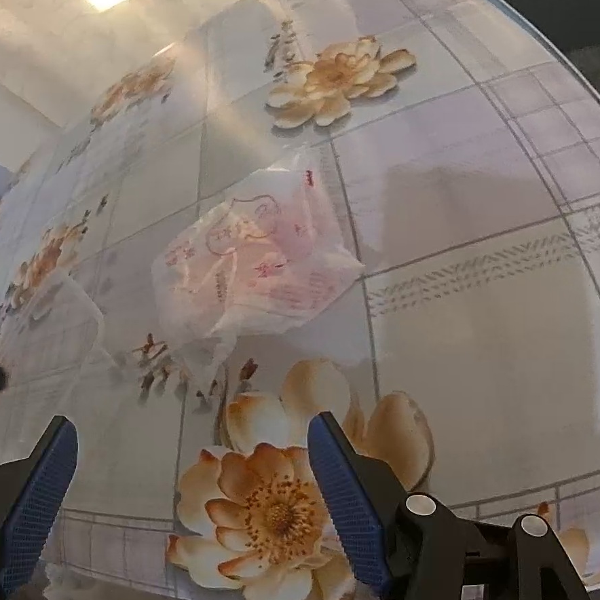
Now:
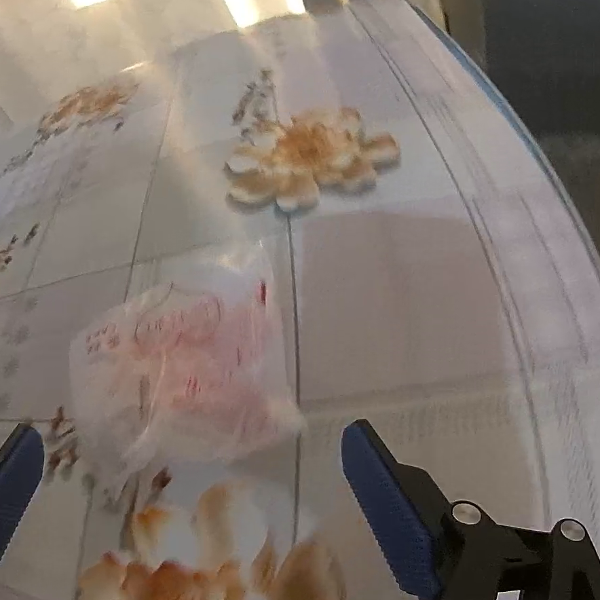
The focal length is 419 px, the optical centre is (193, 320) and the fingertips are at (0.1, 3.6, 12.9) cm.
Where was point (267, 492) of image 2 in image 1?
[346, 358]
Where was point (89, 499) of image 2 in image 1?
[183, 404]
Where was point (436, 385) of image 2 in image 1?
[483, 239]
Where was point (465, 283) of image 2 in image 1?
[494, 152]
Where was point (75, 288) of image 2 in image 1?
[150, 233]
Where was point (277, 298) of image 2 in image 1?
[327, 190]
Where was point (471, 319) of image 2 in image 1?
[505, 180]
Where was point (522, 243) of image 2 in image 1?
[542, 113]
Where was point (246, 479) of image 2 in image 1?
[326, 351]
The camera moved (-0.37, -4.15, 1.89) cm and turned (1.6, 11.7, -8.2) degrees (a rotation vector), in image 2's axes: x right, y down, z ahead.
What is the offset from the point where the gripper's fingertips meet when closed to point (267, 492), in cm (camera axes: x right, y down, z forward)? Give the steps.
Match in image 1: (346, 358)
Lens distortion: too large to triangulate
Depth by eye ≈ 15.6 cm
Right of the camera ≈ 3.0 cm
Down from the camera ≈ 6.9 cm
Offset = (right, down, depth) − fingertips = (3.0, 6.9, 15.6) − (0.1, 3.6, 12.9) = (2.9, 3.3, 2.7) cm
Between the fingers? no
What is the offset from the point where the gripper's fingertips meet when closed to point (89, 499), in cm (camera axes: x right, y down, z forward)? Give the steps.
Match in image 1: (183, 404)
Lens distortion: too large to triangulate
Depth by eye ≈ 18.7 cm
Right of the camera ≈ -5.1 cm
Down from the camera ≈ 8.7 cm
Offset = (right, down, depth) − fingertips = (-5.1, 8.7, 18.7) − (0.1, 3.6, 12.9) = (-5.2, 5.1, 5.8) cm
Between the fingers? no
